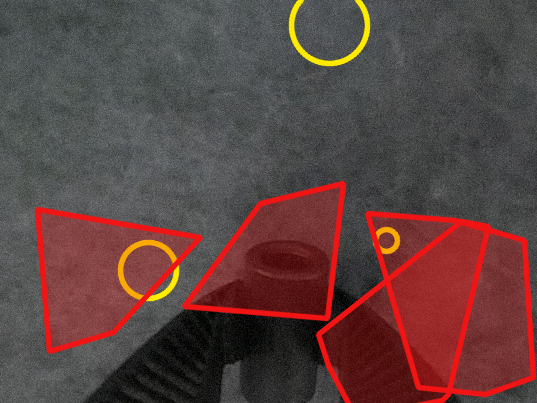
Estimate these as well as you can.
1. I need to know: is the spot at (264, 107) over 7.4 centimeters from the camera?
Yes.
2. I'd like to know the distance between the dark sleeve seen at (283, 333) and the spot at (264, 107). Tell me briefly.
roughly 5.0 centimeters
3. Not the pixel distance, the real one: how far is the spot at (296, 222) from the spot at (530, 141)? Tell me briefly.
About 5.7 centimeters, straight-line.
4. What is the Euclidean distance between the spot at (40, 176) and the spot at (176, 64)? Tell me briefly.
Estimated: 4.1 centimeters.
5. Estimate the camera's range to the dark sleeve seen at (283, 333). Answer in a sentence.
It's roughly 11.0 centimeters from the lens.
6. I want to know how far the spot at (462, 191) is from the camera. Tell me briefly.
Estimated at 11.8 centimeters.
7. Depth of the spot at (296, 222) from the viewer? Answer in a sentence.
The spot at (296, 222) sits about 12.3 centimeters away.
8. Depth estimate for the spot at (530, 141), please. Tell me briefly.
11.4 centimeters or so.
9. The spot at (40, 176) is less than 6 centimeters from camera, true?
No.
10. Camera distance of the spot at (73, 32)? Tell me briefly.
Somewhere near 11.8 centimeters.
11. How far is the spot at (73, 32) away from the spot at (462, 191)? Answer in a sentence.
I'd say 9.4 centimeters.
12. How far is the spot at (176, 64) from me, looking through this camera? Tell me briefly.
Close to 11.8 centimeters.
